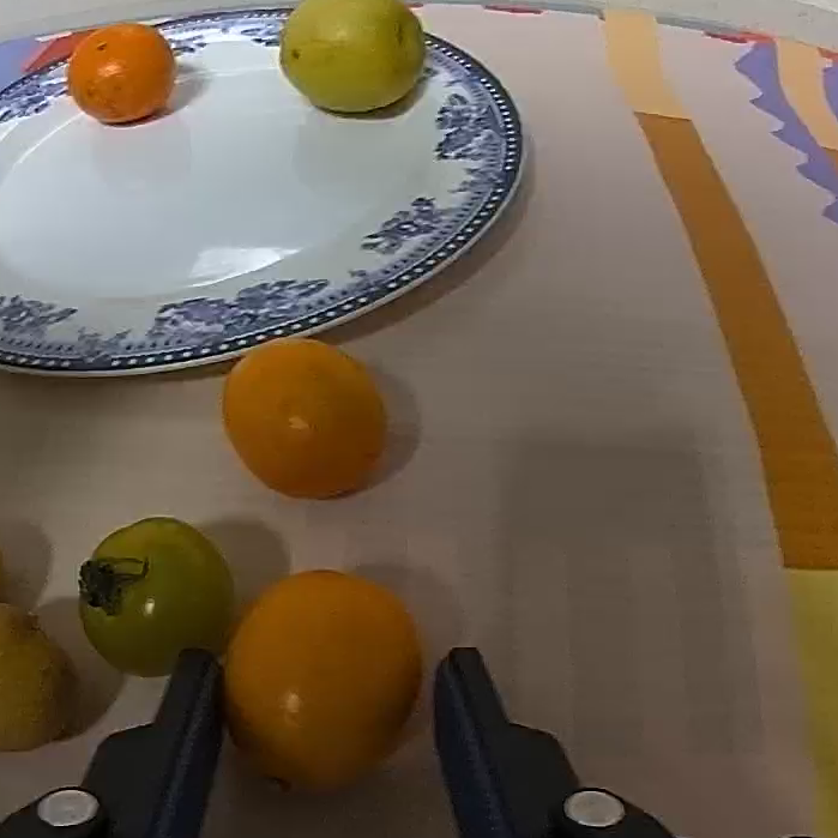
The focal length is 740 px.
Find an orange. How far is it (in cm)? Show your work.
Location: (320, 664)
Opposite edges: (277, 778), (362, 578)
Span in the image = √((362 - 277)² + (778 - 578)²) = 217 px
Physical span ≈ 3.4 cm
Depth = focal length · physical span / span in the image = 740 · 3.4 / 217 = 11.6 cm
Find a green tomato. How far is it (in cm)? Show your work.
Location: (154, 589)
Opposite edges: (84, 628), (225, 564)
Span in the image = √((225 - 84)² + (628 - 564)²) = 155 px
Physical span ≈ 2.7 cm
Depth = focal length · physical span / span in the image = 740 · 2.7 / 155 = 12.9 cm
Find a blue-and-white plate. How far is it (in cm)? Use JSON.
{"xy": [61, 242], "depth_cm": 21.0}
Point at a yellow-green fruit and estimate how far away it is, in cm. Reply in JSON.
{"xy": [354, 42], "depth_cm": 20.9}
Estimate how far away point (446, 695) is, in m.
0.103
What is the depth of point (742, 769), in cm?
11.5
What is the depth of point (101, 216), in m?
0.216
